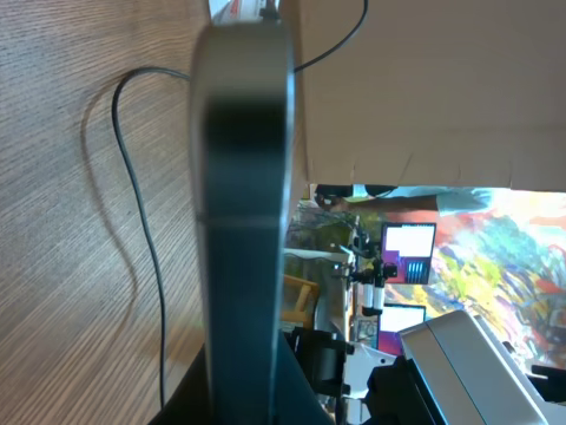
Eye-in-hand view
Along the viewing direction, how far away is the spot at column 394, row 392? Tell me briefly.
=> Estimated at 6.8 inches.
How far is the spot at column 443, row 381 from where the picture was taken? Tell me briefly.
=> Roughly 4.6 inches.
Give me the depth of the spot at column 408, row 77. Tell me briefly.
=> Approximately 30.6 inches.
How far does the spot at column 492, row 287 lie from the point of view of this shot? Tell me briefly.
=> About 92.0 inches.
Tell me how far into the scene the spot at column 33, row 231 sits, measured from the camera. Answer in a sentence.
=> That's 8.5 inches.
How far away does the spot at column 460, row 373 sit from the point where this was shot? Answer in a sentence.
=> It's roughly 4.5 inches from the lens.
